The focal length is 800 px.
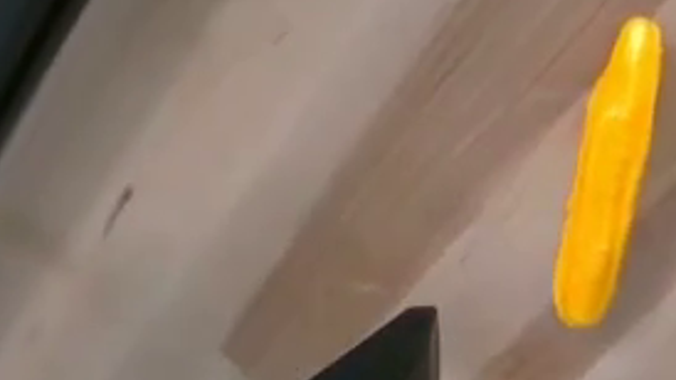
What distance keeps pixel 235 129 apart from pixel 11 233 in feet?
0.225

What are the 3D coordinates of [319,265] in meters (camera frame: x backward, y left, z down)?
(-0.195, 0.003, 0.018)

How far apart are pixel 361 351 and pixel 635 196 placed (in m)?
0.089

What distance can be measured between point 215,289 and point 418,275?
2.03 inches

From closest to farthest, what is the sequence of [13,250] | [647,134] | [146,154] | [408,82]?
[647,134], [408,82], [146,154], [13,250]

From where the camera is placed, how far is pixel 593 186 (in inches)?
6.17

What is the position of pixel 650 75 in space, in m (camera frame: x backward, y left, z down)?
(-0.149, -0.061, -0.023)

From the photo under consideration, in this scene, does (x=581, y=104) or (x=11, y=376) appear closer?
(x=581, y=104)

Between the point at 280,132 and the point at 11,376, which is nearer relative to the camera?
the point at 280,132

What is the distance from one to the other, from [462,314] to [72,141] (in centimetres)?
10.1

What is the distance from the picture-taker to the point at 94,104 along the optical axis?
202 mm

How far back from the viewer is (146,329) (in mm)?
216

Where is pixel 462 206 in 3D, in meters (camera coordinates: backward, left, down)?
(-0.179, -0.028, 0.004)

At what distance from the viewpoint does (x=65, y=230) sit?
215 millimetres

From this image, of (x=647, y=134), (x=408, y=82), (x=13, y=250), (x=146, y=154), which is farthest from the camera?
(x=13, y=250)

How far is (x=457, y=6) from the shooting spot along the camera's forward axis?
16.7 cm

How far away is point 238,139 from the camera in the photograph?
19.2 centimetres

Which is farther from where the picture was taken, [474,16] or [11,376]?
[11,376]

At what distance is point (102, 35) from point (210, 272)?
0.197ft

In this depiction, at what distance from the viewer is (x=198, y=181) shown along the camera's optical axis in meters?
0.199

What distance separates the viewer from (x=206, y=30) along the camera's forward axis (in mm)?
187

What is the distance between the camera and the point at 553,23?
0.529 ft

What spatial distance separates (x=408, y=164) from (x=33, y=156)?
3.64 inches
